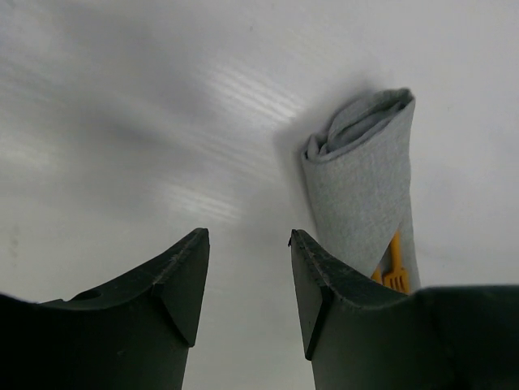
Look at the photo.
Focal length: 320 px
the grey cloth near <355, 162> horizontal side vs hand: right
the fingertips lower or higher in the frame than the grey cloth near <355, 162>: lower
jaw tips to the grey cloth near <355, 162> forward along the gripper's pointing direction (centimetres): 6.0
